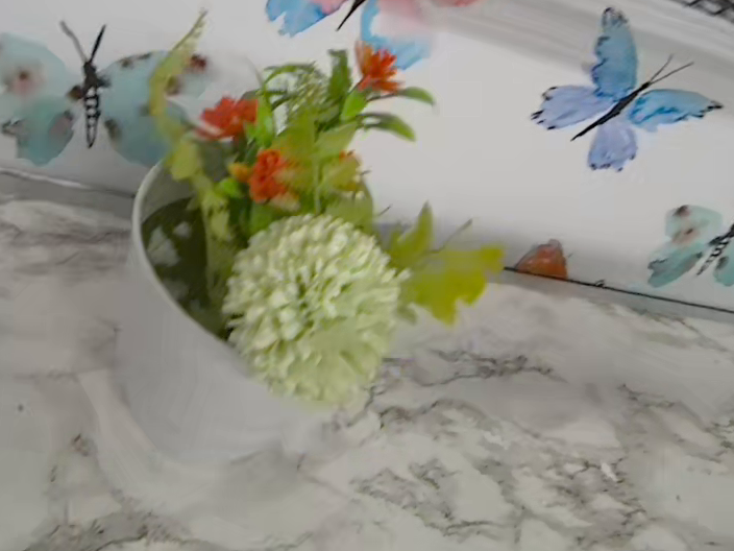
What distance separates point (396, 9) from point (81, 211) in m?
0.233

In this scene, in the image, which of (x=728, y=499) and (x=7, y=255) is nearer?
(x=7, y=255)

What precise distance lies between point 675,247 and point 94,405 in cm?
51.5

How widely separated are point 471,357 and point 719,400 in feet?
0.751

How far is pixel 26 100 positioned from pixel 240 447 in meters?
0.247

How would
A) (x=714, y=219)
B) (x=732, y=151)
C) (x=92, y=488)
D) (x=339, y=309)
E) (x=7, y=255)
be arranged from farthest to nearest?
(x=714, y=219), (x=732, y=151), (x=7, y=255), (x=92, y=488), (x=339, y=309)

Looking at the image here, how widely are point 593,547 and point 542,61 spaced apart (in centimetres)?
28.5

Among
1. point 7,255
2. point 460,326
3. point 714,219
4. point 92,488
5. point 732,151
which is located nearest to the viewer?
point 92,488

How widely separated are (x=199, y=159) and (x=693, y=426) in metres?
0.455

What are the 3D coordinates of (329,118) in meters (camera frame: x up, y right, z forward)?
(0.061, -0.017, 0.286)

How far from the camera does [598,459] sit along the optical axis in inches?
20.28

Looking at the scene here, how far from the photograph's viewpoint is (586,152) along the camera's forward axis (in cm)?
55.6

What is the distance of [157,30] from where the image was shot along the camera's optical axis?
15.70 inches

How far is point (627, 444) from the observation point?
0.538 m

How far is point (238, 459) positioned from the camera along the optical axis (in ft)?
1.236

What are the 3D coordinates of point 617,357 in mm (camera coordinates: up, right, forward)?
(-55, 188, 596)

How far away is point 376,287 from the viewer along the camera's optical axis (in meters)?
0.261

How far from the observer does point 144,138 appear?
453mm

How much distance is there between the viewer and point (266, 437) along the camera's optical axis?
0.336 metres

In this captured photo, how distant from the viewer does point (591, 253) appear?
2.123 feet

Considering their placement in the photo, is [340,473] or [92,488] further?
[340,473]

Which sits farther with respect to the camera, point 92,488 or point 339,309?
point 92,488

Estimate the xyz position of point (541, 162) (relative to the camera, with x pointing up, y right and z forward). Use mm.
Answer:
(83, 127, 553)
